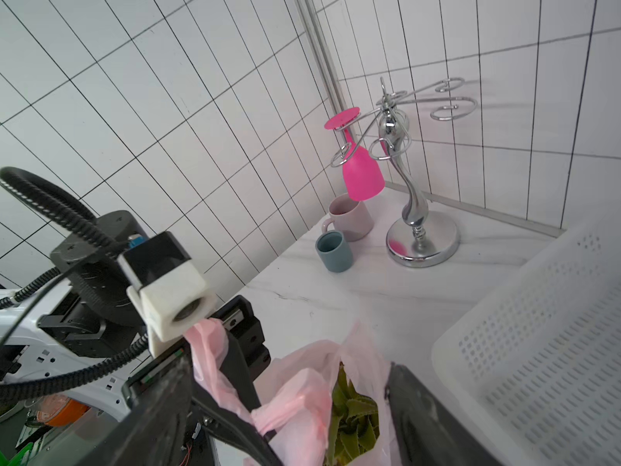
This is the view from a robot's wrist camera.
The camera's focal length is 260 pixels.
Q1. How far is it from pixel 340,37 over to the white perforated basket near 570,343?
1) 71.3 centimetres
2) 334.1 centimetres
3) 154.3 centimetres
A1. 1

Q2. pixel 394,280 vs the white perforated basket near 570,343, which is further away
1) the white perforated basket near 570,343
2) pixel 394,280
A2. 2

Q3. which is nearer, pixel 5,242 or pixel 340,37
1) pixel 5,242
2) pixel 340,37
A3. 1

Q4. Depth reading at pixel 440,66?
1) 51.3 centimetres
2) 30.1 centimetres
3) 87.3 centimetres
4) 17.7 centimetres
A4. 1

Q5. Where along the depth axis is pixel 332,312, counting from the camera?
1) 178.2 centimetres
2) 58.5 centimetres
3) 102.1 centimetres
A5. 2

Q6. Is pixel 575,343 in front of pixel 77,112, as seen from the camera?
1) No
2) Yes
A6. 2

